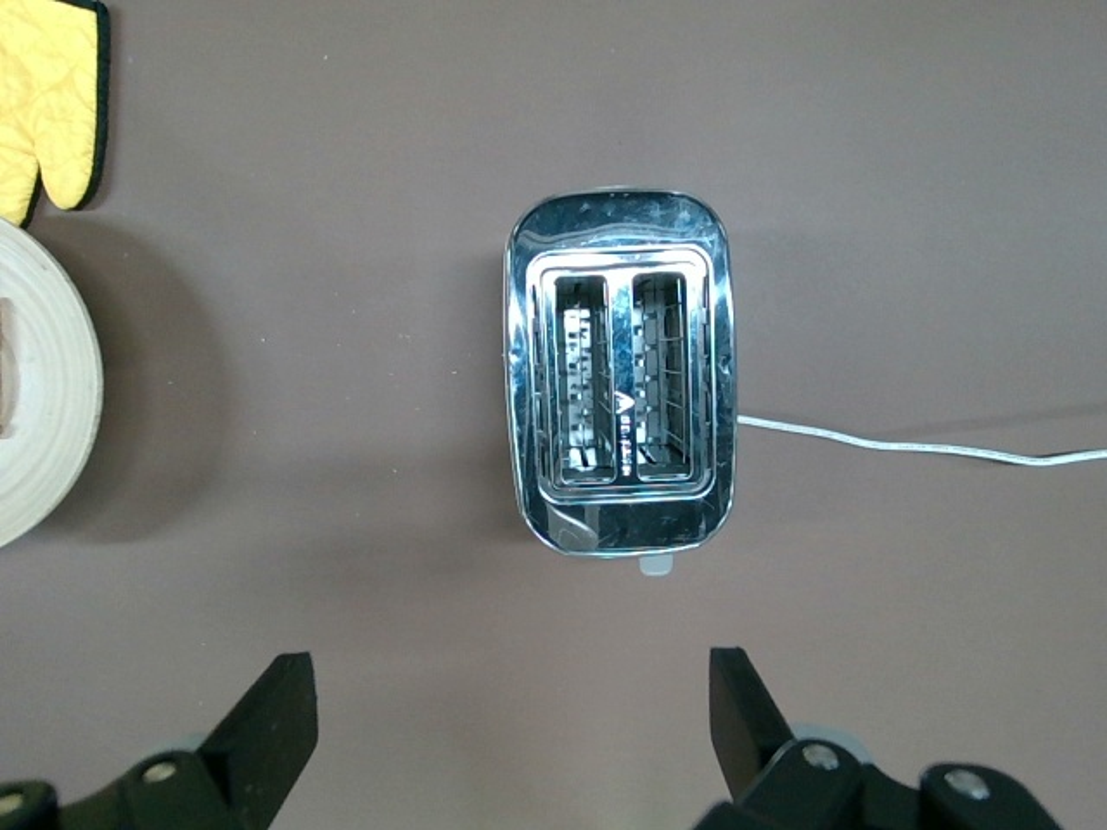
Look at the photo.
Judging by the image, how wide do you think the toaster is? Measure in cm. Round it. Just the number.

16

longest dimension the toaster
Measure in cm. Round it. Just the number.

24

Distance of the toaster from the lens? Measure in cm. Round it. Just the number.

45

